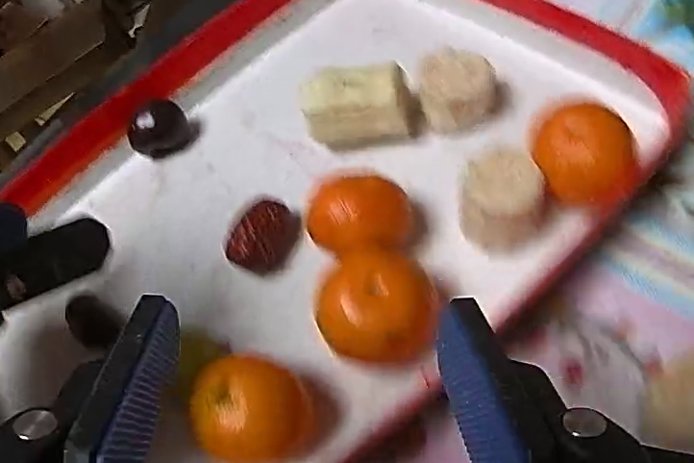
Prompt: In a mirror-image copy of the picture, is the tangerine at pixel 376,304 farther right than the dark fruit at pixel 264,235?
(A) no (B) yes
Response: (A) no

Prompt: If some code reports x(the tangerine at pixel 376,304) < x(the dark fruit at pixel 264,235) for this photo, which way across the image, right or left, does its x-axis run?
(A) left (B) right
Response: (A) left

